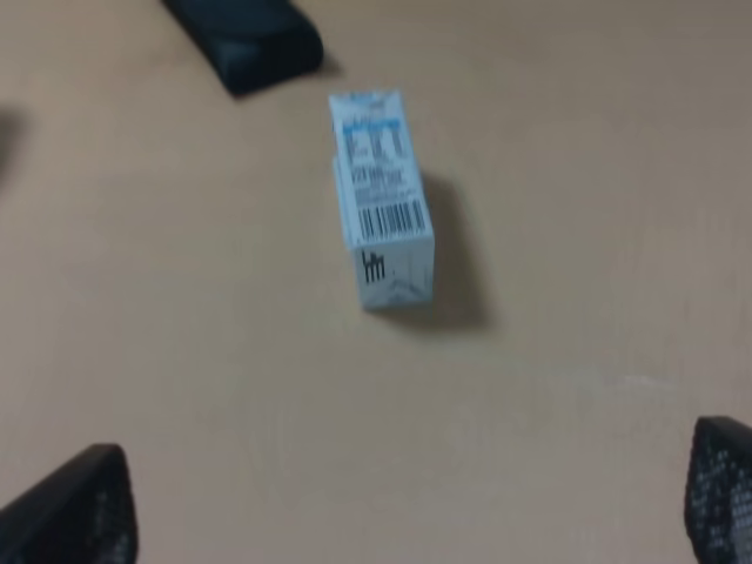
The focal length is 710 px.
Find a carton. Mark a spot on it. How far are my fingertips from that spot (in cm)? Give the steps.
Where the fingertips would meet: pixel (400, 468), depth ~ 12.0 cm
Carton: pixel (383, 200), depth ~ 37.0 cm
Forward = object depth - fingertip depth = 37.0 - 12.0 = 25.0 cm
Right of the fingertips ~ 0.1 cm
Down from the fingertips ~ -7.6 cm
Distance = sqrt(forward**2 + right**2 + down**2) = sqrt(25.0**2 + 0.1**2 + (-7.6)**2) = 26.1 cm
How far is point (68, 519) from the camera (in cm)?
9.1
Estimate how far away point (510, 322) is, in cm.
40.5
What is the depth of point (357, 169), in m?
0.38
